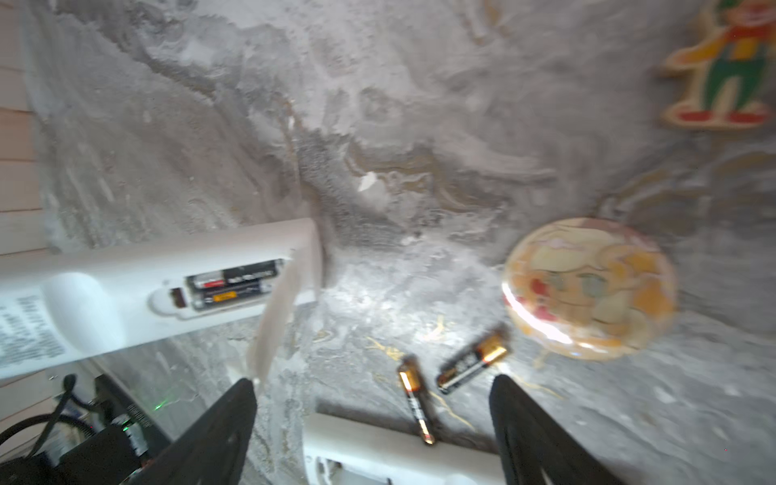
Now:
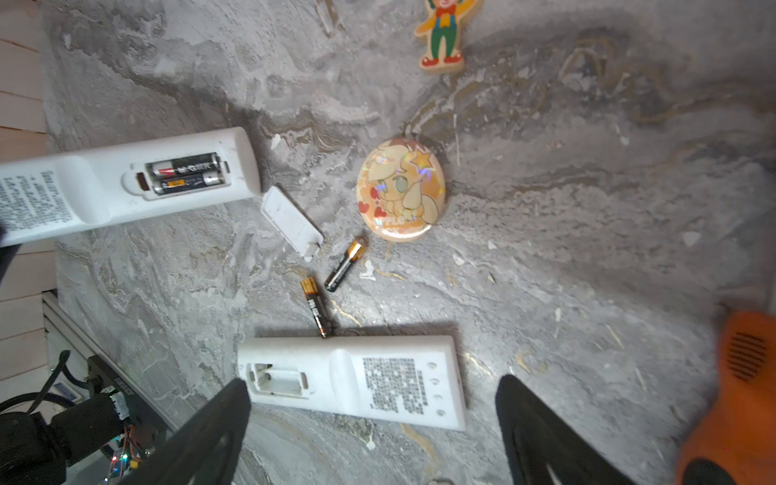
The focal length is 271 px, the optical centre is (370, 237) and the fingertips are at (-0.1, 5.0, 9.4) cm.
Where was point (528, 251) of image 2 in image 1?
out of view
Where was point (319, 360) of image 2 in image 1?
[425, 478]
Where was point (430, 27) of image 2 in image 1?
[708, 57]
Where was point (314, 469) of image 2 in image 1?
out of view
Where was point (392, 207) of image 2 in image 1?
[568, 312]
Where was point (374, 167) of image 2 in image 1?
[545, 252]
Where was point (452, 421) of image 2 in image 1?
out of view
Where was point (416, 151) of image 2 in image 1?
[633, 246]
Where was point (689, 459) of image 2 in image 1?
out of view
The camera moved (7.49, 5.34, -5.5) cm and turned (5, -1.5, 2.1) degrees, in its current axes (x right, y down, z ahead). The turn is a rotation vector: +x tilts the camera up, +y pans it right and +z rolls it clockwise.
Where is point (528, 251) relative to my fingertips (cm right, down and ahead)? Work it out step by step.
Same point in image 1: out of view, so can't triangulate
Estimated depth: about 14.0 cm
Right of the camera = (x - centre x) * depth / focal length = (528 - 370) * 14.0 / 271 = 8.2 cm
Down from the camera = (y - centre y) * depth / focal length = (251 - 237) * 14.0 / 271 = 0.7 cm
From the fingertips = (right, down, depth) - fingertips = (8.2, 0.7, 14.0) - (-0.1, 5.0, 9.4) = (8.3, -4.3, 4.6) cm
Would closing now pinch that exact spot? no
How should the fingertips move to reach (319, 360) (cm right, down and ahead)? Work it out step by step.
Same point in image 1: (425, 478)
Lens distortion: small
With the camera's turn undone = (425, 478) rotated by (-5, 1.5, -2.1) degrees = (448, 523)
Parallax in y = 523 - 360 = 163 px
Pixels from centre = 523 - 237 = 286 px
Depth = (focal length * move down - pixels from centre * move ahead) / parallax = (271 * 5.34 - 286 * (-5.5)) / 163 = (1447.14 - (-1573)) / 163 = 3020.14 / 163 = 18.5 cm
Right of the camera: about -3.4 cm
Down from the camera: about 7.8 cm
From the fingertips = (right, down, depth) - fingertips = (-3.4, 7.8, 18.5) - (-0.1, 5.0, 9.4) = (-3.3, 2.8, 9.1) cm
Would closing now pinch that exact spot? no
